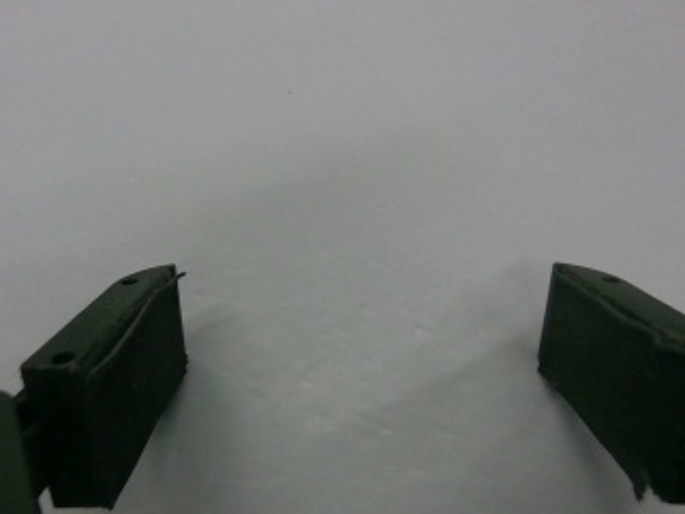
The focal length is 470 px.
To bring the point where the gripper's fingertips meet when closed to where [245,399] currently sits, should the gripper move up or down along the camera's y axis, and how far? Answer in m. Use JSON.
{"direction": "down", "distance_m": 0.022}

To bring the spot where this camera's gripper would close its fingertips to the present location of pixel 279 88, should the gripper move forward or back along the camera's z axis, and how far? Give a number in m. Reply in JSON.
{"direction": "forward", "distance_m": 0.029}

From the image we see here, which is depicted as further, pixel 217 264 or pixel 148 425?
pixel 217 264

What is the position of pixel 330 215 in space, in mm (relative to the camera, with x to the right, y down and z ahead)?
(-3, -11, 120)

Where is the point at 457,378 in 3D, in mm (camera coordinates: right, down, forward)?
(24, 26, 101)

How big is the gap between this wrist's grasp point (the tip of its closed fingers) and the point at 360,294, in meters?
0.005

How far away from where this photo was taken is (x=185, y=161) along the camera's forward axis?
12.7 cm

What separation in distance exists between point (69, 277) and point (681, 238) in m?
0.155

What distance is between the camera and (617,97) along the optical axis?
14.9cm

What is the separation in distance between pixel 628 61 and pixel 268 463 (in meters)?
0.167

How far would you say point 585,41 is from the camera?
16.1cm

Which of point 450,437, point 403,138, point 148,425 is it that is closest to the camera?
point 148,425

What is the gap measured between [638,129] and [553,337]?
0.089 meters

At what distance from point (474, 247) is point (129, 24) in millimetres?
135

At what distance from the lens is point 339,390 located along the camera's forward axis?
98 millimetres

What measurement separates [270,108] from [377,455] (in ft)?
0.327

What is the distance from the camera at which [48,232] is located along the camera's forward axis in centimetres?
11.5

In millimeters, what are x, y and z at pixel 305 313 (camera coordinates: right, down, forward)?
(-9, 13, 107)

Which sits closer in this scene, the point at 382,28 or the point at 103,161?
the point at 103,161

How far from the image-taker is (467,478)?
9.1cm

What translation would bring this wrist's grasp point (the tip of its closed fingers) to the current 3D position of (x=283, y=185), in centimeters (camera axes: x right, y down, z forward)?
(-2.2, -2.7, 1.1)

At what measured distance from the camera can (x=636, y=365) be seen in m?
0.064

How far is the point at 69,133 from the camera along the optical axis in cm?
13.0

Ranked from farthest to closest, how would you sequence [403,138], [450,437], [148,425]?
1. [403,138]
2. [450,437]
3. [148,425]

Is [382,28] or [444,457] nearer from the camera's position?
[444,457]

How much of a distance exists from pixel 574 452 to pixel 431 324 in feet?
0.124

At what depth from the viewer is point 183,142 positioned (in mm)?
130
